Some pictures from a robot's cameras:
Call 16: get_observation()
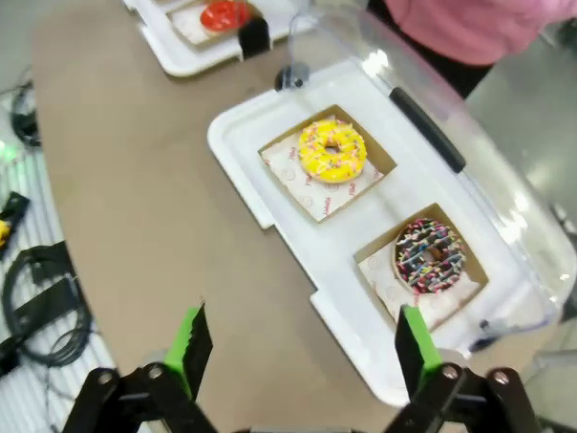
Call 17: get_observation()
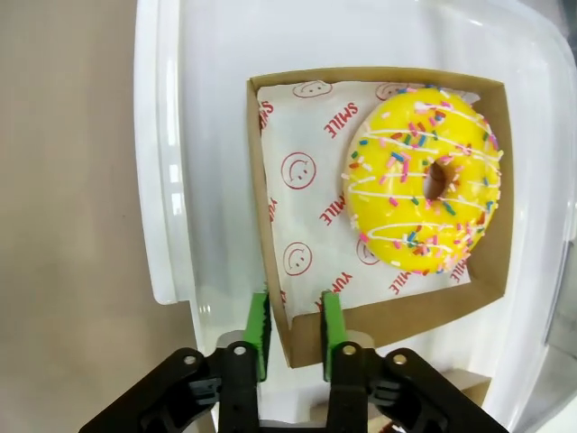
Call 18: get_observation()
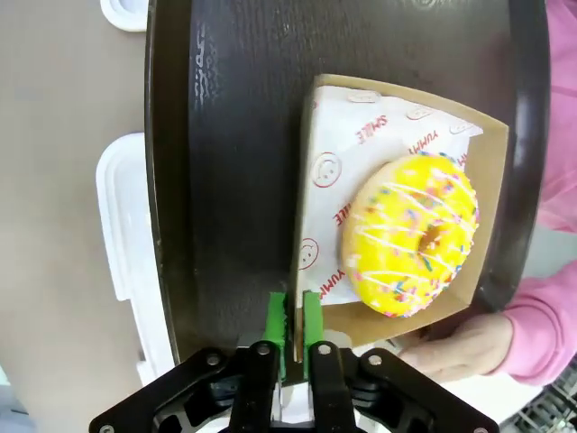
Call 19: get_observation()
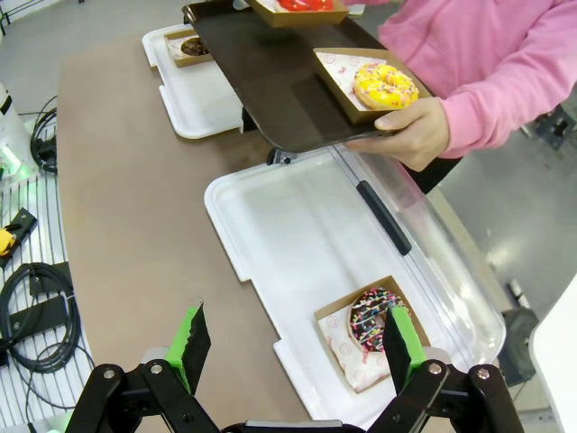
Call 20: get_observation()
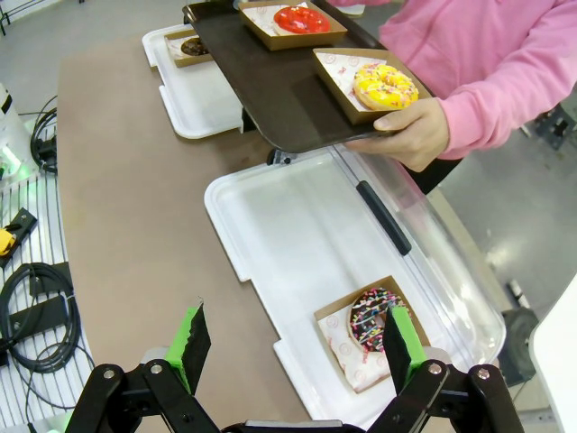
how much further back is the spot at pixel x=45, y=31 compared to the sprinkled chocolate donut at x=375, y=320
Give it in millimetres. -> 1670 millimetres.
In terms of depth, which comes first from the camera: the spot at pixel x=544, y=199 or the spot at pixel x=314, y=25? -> The spot at pixel x=314, y=25.
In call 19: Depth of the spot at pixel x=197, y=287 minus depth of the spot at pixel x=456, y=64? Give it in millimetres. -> -77 millimetres.
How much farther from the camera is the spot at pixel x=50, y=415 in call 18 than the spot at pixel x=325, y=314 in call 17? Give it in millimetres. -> 240 millimetres.
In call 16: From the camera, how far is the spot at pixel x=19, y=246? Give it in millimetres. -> 561 millimetres.
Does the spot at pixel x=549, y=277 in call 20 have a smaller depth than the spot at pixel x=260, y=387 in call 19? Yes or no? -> No.
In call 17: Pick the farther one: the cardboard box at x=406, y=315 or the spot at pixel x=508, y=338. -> The spot at pixel x=508, y=338.
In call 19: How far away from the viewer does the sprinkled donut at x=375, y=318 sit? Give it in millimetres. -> 439 millimetres.
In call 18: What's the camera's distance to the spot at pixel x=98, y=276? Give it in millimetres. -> 339 millimetres.
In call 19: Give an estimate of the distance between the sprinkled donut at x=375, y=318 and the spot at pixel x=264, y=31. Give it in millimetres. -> 465 millimetres.
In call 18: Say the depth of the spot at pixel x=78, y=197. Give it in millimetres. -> 306 millimetres.
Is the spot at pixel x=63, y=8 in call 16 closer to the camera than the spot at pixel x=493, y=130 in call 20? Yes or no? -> No.
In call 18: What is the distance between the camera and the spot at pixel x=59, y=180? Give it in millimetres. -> 293 millimetres.
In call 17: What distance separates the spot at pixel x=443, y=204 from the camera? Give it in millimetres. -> 147 millimetres.
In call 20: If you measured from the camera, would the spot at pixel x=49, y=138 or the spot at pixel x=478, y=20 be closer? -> The spot at pixel x=478, y=20.
